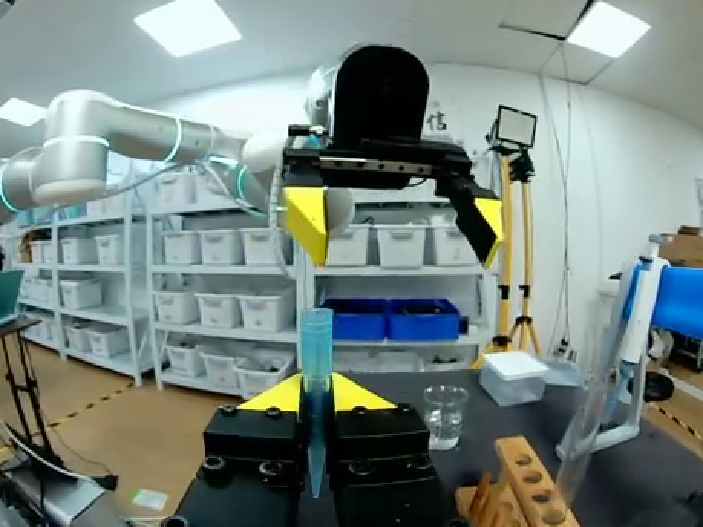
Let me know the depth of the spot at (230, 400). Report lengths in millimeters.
1998 mm.
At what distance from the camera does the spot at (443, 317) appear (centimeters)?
174.9 cm.
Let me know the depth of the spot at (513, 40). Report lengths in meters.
1.821 m.
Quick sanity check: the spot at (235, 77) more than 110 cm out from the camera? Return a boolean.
True
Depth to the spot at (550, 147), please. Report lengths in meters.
2.235 m.
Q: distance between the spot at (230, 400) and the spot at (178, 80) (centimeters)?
276.4 cm.
